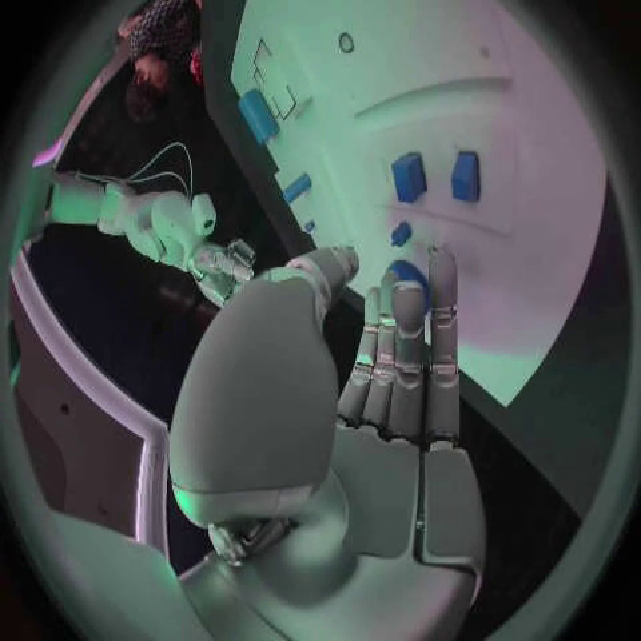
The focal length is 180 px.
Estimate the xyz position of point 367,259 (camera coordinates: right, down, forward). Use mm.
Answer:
(64, -70, 246)

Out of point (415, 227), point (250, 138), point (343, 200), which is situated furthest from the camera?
point (250, 138)

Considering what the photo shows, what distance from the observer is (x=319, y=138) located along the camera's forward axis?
0.155 m

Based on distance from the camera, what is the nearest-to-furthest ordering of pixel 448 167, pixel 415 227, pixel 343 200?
pixel 448 167
pixel 415 227
pixel 343 200

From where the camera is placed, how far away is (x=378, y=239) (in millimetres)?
198

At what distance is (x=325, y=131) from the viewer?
144 mm

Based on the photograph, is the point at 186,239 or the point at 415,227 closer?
the point at 415,227

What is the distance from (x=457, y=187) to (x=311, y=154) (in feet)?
0.588

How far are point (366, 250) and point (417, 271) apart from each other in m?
0.085

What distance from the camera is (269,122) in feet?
0.590

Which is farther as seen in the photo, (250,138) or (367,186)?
(250,138)

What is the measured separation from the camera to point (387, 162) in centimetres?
11.4

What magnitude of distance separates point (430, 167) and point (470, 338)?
0.445 feet

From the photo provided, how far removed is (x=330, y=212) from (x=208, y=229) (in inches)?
8.44

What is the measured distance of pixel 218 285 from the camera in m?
0.294

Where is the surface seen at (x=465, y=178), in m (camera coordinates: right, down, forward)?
(0.071, -0.057, 0.063)

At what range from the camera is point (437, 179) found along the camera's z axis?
8.9cm

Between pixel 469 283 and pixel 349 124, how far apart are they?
0.147m

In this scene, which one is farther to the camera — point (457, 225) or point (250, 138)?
point (250, 138)

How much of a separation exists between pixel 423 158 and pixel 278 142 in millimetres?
235

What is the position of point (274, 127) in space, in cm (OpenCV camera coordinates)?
(-6.5, -21.0, 18.7)

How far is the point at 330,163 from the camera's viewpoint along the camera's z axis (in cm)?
17.1

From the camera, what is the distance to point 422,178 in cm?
9.8
